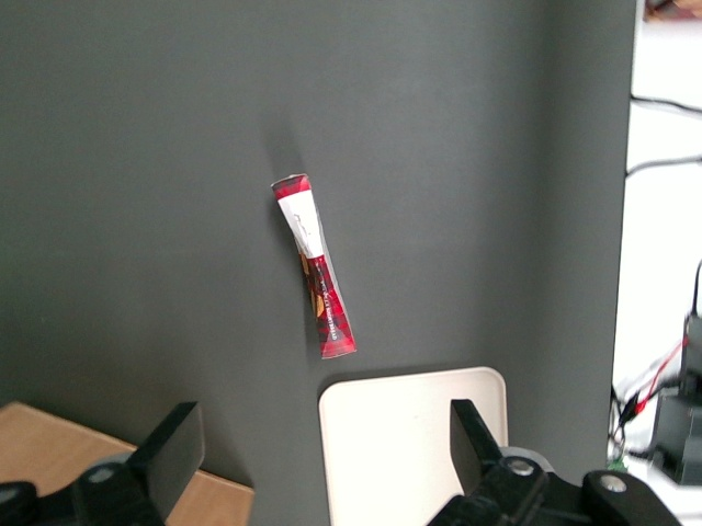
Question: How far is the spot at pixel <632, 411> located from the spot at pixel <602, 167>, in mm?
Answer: 364 mm

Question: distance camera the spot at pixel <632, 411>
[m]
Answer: 0.630 m

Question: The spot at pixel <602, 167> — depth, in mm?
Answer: 583 mm

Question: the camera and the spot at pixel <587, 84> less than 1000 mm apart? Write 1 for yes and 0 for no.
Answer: 1

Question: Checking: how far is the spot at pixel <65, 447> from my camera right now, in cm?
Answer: 54.4 cm

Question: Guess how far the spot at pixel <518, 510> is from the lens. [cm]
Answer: 8.7 cm

